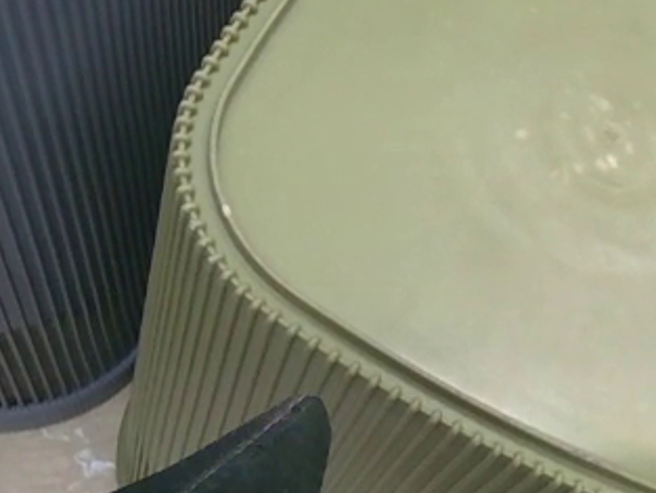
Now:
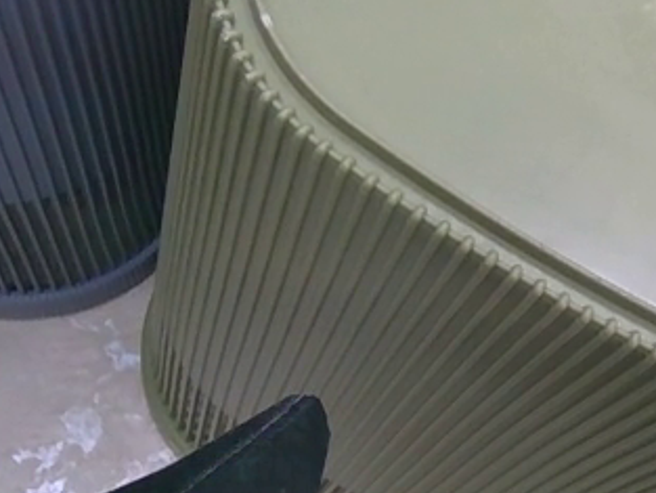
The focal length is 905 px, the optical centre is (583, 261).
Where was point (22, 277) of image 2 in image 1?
[6, 393]
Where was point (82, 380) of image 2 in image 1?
[54, 488]
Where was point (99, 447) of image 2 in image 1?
out of view
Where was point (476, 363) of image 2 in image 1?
[412, 485]
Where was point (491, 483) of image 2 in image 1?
out of view
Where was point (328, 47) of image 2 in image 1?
[277, 229]
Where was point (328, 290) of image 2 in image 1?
hidden
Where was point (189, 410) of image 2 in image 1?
out of view
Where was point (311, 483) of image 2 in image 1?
on the gripper
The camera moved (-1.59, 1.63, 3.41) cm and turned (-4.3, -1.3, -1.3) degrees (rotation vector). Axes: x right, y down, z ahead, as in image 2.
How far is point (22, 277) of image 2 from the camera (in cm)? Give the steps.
In image 1: (6, 393)
Lens distortion: too large to triangulate
Estimated depth ≈ 38.5 cm
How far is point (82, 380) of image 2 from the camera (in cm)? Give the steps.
In image 1: (54, 488)
Lens distortion: too large to triangulate
Estimated depth ≈ 40.4 cm
